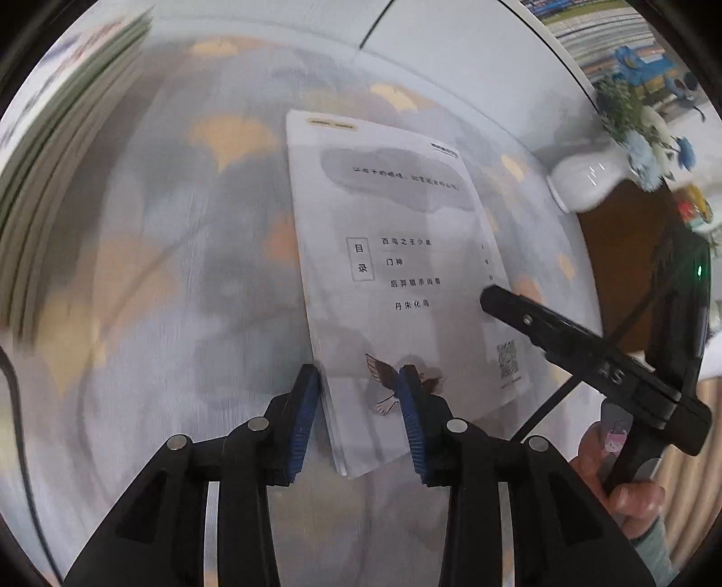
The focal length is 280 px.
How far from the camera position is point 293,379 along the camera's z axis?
0.113 metres

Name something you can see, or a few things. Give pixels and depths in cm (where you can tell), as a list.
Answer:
- leaf-patterned tablecloth [190, 316]: 10.0 cm
- thin white book [397, 253]: 15.5 cm
- white vase [587, 181]

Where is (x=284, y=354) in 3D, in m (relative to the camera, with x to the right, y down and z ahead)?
(-0.032, 0.023, 0.114)

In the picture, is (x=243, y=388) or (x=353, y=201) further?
(x=353, y=201)

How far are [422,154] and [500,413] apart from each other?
0.205 m

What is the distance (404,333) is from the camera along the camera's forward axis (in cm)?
14.4

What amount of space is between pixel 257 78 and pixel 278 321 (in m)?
0.187

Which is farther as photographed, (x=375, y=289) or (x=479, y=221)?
(x=479, y=221)

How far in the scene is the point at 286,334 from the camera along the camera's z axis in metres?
0.117

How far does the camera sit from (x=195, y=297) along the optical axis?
0.336 ft

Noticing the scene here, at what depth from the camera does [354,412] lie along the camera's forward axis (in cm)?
12.3

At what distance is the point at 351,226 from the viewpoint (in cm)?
14.6

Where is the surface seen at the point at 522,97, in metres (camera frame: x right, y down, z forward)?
(0.244, -0.304, 0.277)

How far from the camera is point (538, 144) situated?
1.181 feet

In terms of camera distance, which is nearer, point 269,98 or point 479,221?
point 269,98

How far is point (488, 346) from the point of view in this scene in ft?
0.559

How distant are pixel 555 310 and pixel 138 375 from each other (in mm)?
334

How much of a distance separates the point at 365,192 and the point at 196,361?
0.129m
